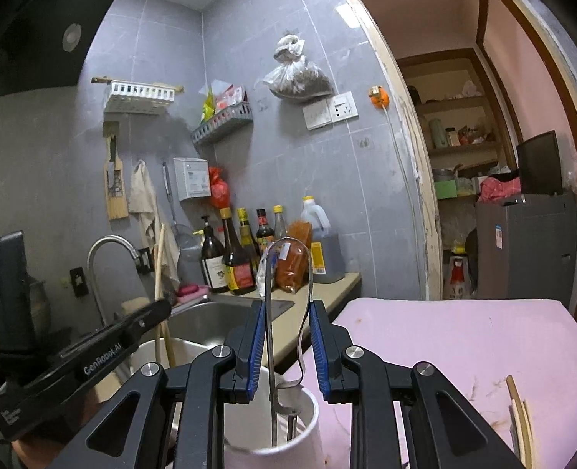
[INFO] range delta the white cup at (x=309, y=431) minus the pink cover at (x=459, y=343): -16.6 cm
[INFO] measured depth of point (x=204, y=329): 66.9 cm
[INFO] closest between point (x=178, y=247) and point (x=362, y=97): Point (x=362, y=97)
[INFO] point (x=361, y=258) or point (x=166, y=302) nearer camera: Point (x=166, y=302)
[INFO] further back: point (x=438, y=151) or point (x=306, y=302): Point (x=438, y=151)
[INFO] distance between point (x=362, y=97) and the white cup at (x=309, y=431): 74.6 cm
